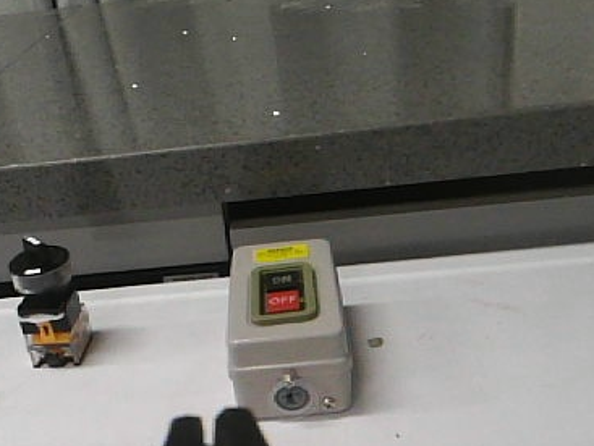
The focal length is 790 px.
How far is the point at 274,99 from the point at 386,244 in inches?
5.01

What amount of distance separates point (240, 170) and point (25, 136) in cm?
16.5

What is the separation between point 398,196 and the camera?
0.52 m

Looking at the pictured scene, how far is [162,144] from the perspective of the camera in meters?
0.49

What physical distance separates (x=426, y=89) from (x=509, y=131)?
0.08 m

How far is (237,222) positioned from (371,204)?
87 mm

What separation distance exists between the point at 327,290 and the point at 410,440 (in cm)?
8.2

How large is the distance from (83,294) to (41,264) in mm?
99

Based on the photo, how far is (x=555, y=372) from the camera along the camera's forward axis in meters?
0.41

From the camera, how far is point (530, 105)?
48.4cm

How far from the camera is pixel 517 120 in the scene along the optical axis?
1.568 ft

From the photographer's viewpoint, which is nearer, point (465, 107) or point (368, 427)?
point (368, 427)

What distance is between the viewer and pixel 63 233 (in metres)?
0.51

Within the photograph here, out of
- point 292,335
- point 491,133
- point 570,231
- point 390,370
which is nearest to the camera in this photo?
point 292,335

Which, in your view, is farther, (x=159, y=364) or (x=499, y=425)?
(x=159, y=364)

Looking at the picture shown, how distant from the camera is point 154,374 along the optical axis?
43.5 centimetres

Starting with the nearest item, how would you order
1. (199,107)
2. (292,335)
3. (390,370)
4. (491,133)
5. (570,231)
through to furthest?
(292,335) < (390,370) < (491,133) < (570,231) < (199,107)

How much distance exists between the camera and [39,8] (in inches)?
40.32

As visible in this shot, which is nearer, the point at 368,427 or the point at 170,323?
the point at 368,427

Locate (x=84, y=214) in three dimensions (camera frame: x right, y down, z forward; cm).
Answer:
(-13.5, -0.6, 49.7)

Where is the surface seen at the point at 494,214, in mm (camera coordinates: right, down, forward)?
(122, -5, 519)

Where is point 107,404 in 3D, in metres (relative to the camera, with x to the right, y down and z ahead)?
(-0.101, 0.097, 0.414)

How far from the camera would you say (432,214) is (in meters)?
0.52
